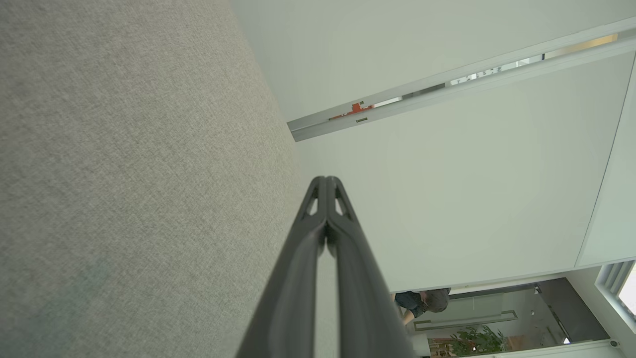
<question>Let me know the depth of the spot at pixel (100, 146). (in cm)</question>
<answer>14.5 centimeters from the camera.</answer>
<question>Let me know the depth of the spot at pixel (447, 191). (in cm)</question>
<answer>86.0 centimeters from the camera.</answer>
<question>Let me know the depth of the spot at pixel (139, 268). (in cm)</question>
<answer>15.2 centimeters from the camera.</answer>
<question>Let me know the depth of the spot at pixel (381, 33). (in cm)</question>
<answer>61.9 centimeters from the camera.</answer>
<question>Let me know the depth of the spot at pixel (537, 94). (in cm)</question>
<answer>65.3 centimeters from the camera.</answer>
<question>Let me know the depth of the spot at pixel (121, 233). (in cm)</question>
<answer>14.6 centimeters from the camera.</answer>
